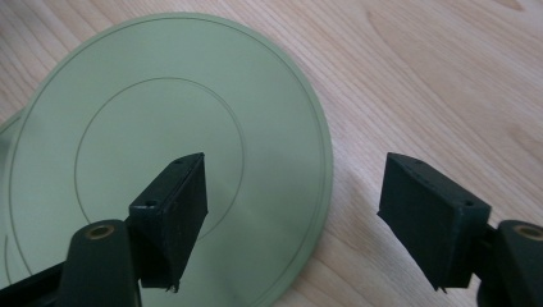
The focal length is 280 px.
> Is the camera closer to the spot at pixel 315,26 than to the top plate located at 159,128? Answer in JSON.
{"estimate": false}
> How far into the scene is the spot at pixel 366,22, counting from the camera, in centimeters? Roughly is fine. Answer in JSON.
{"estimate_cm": 15}
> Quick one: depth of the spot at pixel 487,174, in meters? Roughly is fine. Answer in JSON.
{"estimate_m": 0.13}
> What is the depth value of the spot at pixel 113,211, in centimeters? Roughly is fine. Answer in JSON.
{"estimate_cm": 11}
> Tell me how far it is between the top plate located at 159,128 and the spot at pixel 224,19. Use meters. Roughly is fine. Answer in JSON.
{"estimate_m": 0.07}
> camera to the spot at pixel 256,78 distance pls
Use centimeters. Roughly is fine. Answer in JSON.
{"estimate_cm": 14}
